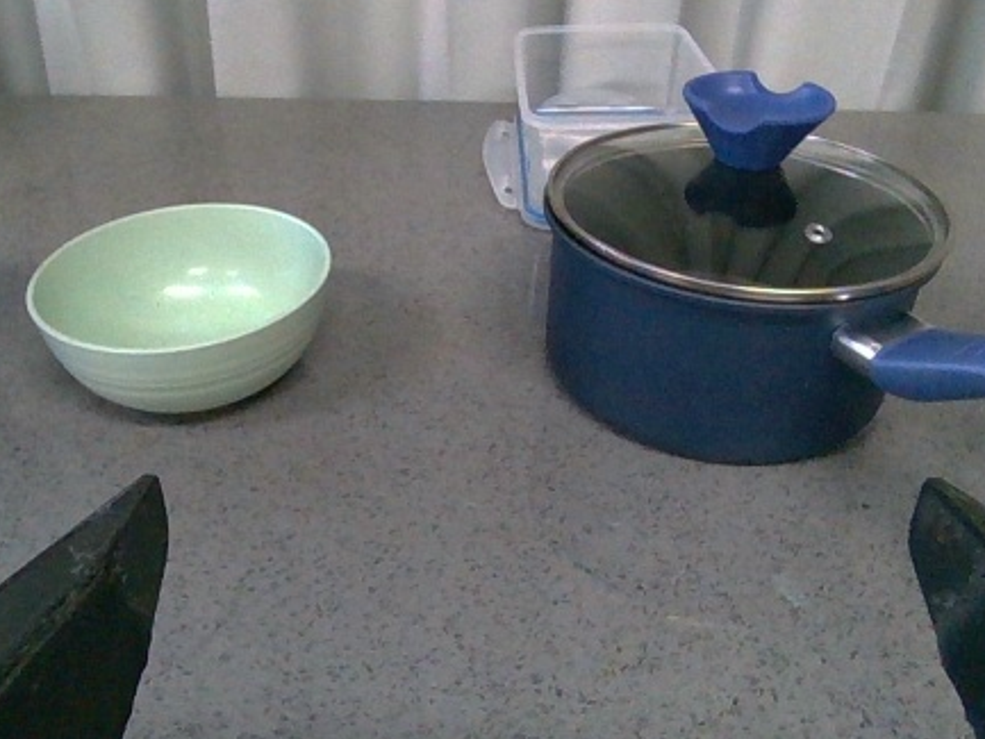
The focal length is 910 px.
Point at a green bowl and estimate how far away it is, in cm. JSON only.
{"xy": [176, 308], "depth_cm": 46.6}
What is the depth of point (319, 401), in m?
0.416
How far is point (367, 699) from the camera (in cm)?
28.4
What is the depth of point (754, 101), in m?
0.370
